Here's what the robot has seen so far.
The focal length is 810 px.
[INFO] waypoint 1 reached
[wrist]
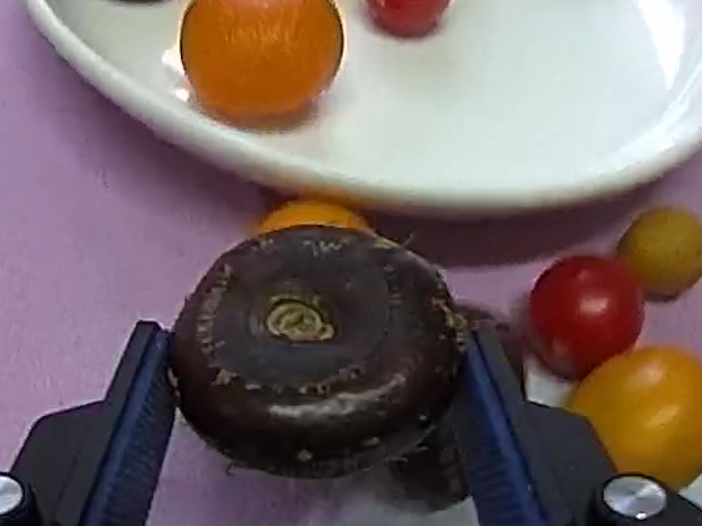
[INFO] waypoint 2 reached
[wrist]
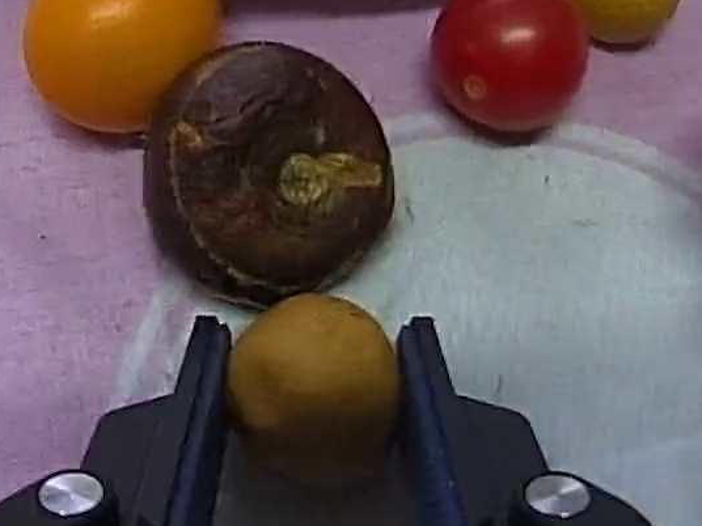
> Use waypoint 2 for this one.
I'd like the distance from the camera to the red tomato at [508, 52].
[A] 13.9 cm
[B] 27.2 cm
[A]
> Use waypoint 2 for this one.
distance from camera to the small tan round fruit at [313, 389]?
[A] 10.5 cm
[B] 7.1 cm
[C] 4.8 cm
[A]
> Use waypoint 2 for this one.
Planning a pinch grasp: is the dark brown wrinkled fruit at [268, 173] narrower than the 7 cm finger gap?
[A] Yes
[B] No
[A]
